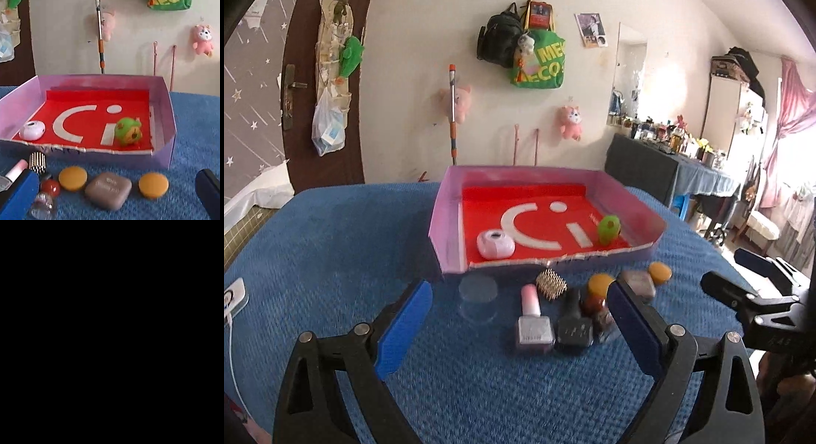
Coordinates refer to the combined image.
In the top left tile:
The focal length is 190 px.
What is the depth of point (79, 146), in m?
0.308
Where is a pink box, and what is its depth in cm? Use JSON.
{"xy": [165, 152], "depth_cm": 23.8}
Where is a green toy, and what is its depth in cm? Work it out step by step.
Position in the image: (127, 131)
Edge pixels: (127, 117), (128, 145)
Apparent size = sqrt((128 - 127)^2 + (145 - 117)^2) = 28 px
True size: about 4.3 cm
Distance = focal length * true size / apparent size = 190 * 4.3 / 28 = 29.2 cm
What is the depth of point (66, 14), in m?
1.316
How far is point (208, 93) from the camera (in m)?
1.479
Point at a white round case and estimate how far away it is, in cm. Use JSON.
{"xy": [32, 130], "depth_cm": 30.5}
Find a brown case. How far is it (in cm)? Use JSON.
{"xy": [109, 190], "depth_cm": 20.9}
